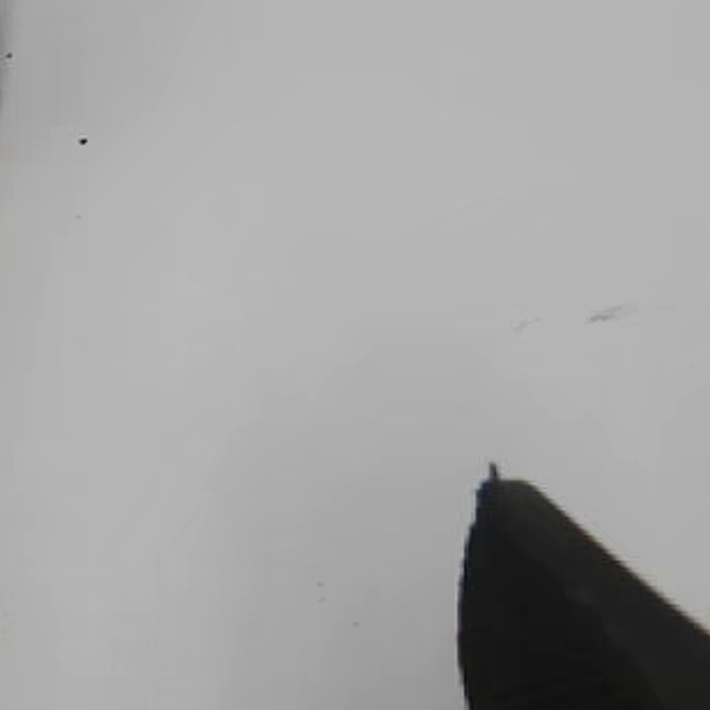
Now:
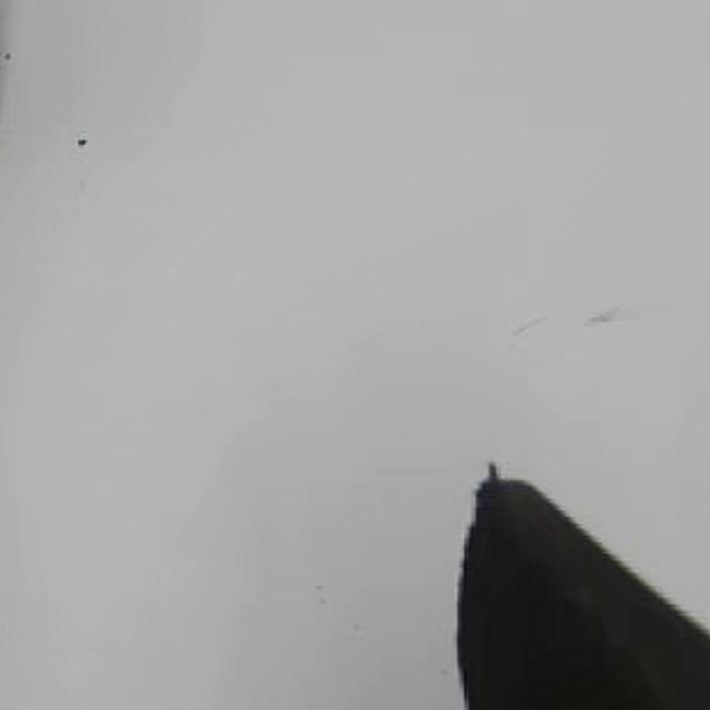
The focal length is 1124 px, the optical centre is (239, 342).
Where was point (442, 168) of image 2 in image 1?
[442, 168]
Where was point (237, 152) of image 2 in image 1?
[237, 151]
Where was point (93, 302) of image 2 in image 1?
[93, 300]
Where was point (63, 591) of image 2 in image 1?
[64, 589]
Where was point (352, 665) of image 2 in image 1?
[352, 663]
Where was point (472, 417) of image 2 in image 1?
[471, 415]
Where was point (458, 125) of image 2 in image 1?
[458, 124]
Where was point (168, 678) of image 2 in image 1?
[169, 676]
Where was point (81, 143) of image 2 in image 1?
[82, 142]
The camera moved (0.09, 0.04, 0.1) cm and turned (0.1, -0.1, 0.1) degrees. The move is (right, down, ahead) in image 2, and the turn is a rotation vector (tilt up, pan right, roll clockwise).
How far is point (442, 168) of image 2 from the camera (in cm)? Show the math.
Match in image 1: (442, 168)
Lens distortion: small
Corrected for the turn = (442, 168) rotated by (-0.1, 0.1, -0.1) degrees = (444, 170)
Shift in x = 444 − 442 = 2 px, too small to triangulate
Depth ≈ 45.4 cm
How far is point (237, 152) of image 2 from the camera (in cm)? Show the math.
Match in image 1: (237, 151)
Lens distortion: small
Corrected for the turn = (237, 151) rotated by (-0.1, 0.1, -0.1) degrees = (239, 153)
Shift in x = 239 − 237 = 2 px, too small to triangulate
Depth ≈ 46.7 cm
